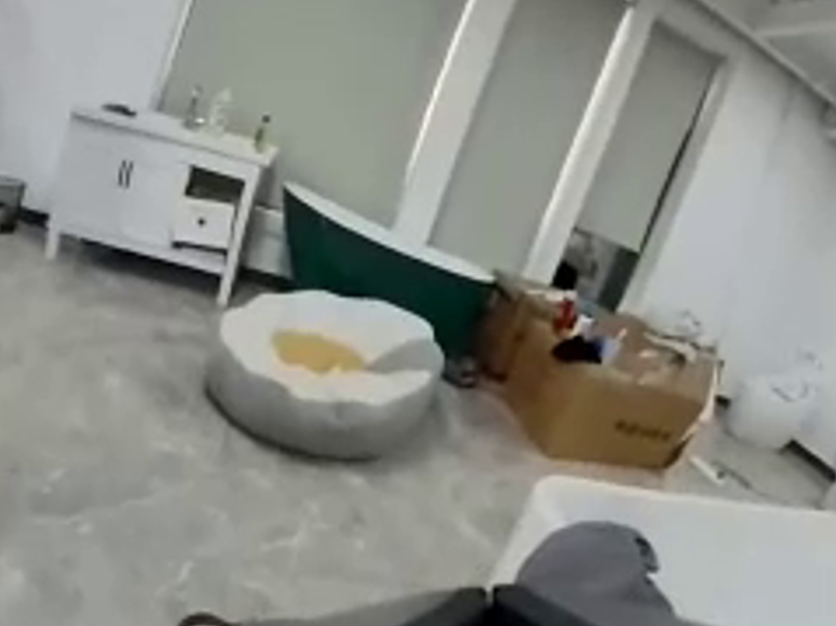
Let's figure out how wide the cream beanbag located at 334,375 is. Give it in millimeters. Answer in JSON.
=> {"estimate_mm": 770}
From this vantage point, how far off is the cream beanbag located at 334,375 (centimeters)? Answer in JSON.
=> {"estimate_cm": 176.1}
